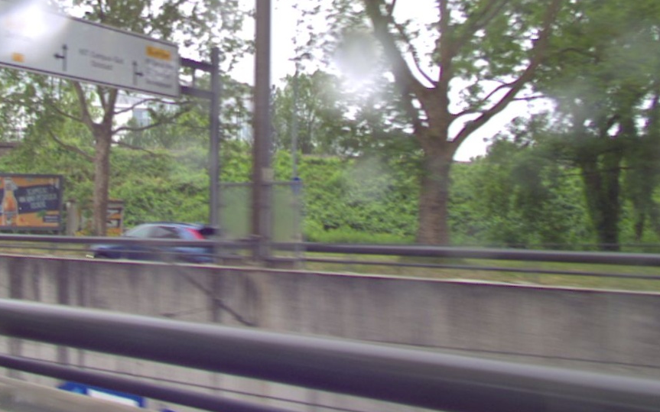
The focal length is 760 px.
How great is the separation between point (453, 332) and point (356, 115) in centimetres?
2089

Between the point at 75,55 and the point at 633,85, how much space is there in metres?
21.3

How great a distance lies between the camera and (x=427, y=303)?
10.2m

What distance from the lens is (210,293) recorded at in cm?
1184

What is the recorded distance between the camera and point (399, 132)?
26228 millimetres

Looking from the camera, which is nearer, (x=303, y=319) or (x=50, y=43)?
(x=303, y=319)

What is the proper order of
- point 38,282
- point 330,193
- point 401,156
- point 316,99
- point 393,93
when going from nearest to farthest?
point 38,282
point 401,156
point 393,93
point 330,193
point 316,99

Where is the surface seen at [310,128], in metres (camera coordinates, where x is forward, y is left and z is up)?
(69.30, 1.85, 6.70)

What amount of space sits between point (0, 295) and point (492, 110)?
15.8 metres

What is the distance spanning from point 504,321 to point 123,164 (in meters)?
40.8

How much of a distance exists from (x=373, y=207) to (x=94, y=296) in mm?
37889

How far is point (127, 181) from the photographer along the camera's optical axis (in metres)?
46.0

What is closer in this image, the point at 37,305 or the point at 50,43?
the point at 37,305

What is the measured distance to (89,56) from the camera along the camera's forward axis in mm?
22274

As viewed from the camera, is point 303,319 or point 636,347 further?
point 303,319

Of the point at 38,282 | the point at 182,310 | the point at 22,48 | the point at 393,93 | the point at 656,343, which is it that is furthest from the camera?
the point at 393,93

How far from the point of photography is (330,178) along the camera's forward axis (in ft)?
173

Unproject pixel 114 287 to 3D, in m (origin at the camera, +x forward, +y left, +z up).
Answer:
(12.86, 3.73, -1.38)

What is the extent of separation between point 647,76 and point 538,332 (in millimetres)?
25042

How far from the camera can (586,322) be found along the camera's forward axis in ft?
30.6

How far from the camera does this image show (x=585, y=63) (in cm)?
2985

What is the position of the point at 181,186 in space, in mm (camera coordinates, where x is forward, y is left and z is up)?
(46248, 9106, 1197)

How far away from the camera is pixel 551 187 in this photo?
3455 centimetres
